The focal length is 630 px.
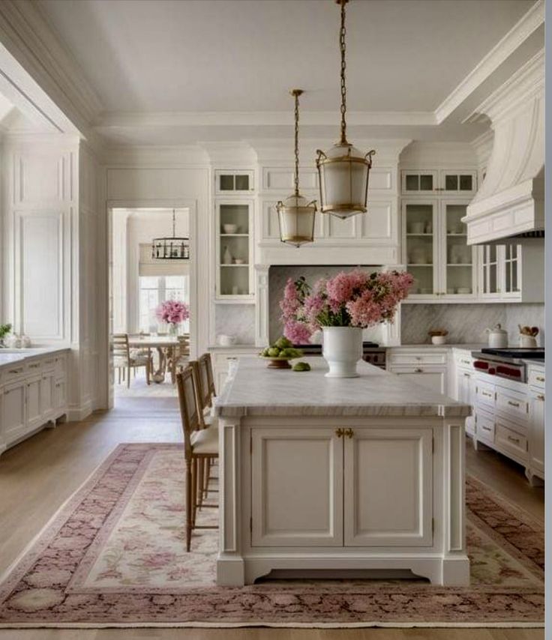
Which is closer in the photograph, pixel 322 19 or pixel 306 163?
pixel 322 19

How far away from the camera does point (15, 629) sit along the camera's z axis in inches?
95.7

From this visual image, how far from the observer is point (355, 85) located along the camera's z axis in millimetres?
5746

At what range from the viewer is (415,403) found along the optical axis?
2.78m

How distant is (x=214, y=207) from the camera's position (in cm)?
717

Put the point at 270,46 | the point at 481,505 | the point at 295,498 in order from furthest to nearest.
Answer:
the point at 270,46, the point at 481,505, the point at 295,498

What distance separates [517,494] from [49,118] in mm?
5148

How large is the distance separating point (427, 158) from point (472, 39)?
245 centimetres

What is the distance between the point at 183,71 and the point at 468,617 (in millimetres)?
4655

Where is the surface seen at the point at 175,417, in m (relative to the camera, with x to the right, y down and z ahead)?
(-1.16, 1.12, 7.22)

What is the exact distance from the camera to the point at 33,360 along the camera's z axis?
570cm

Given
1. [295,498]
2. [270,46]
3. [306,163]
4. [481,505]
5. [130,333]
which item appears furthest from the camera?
[130,333]

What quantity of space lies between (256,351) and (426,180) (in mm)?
2747

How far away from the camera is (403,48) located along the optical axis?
494 cm

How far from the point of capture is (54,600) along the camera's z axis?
8.77 feet

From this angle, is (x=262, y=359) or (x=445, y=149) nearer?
(x=262, y=359)

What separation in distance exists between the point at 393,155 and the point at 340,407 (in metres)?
4.84

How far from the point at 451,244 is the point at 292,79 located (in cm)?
275

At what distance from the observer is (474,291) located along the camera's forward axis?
7055mm

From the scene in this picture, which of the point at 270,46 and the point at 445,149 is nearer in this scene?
the point at 270,46

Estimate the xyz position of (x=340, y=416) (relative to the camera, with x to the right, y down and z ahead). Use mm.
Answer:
(288, 427, 2795)

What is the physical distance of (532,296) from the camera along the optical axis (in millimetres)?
5816

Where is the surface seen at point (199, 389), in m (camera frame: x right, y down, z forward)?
(-0.48, 0.44, 3.97)
